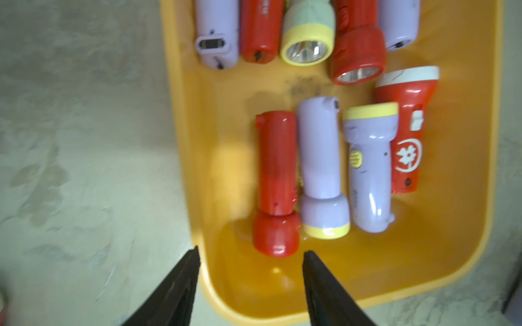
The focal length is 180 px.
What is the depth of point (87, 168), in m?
0.170
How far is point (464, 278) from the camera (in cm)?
24.4
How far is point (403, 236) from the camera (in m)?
0.201
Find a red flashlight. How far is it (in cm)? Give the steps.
Position in the image: (276, 218)
Opposite edges: (275, 256), (279, 111)
Apparent span = √((279 - 275)² + (256 - 111)²) = 145 px
Physical span ≈ 12.3 cm
Distance = focal length · physical span / apparent span = 180 · 12.3 / 145 = 15.3 cm
